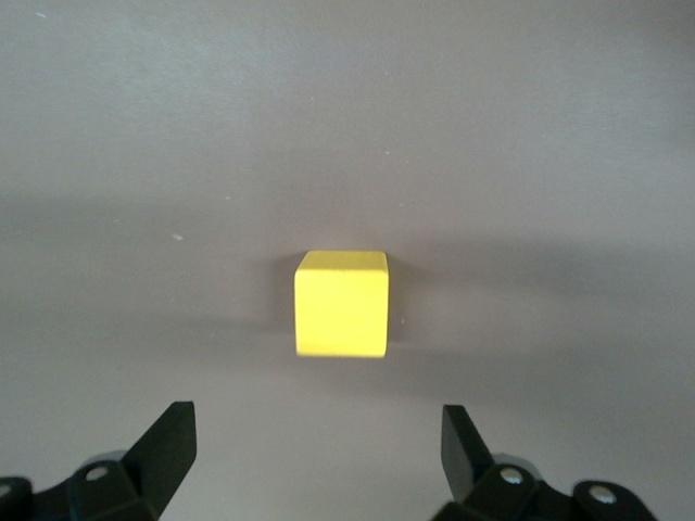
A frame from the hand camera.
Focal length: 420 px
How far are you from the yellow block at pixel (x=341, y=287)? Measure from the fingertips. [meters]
Distance is 0.08 meters.
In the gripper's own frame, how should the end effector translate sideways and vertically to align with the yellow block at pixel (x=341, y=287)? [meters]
Move the gripper 0.01 meters right and 0.04 meters up.
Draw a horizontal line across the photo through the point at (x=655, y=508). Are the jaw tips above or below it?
The jaw tips appear above the point at (x=655, y=508) in the photo.
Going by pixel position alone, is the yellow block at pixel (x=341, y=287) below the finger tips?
No.
